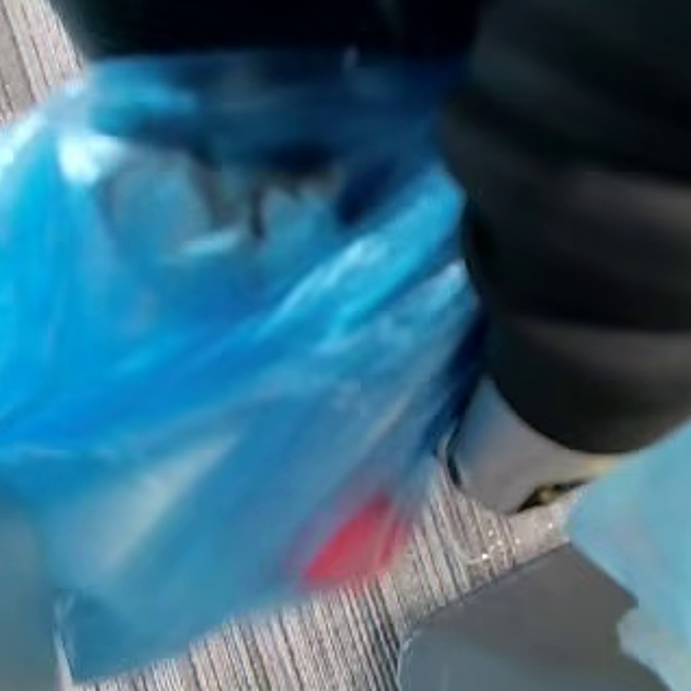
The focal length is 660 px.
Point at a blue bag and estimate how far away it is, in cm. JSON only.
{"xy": [203, 316], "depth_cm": 7.9}
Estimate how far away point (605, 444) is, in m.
0.076
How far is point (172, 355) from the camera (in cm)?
8.1
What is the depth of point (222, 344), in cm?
7.9
